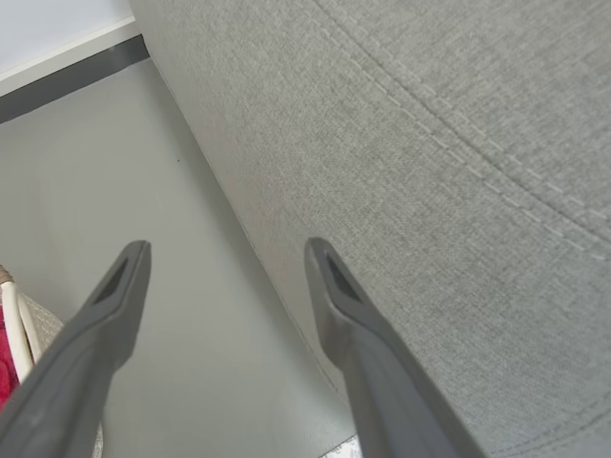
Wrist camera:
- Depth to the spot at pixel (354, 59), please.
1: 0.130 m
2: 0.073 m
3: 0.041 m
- 1
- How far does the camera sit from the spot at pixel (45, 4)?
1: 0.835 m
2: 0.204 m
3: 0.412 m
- 3
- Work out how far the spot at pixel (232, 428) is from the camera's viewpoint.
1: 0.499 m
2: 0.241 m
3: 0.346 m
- 3
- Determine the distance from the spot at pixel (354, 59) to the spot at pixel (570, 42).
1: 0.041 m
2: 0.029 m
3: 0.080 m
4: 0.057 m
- 4
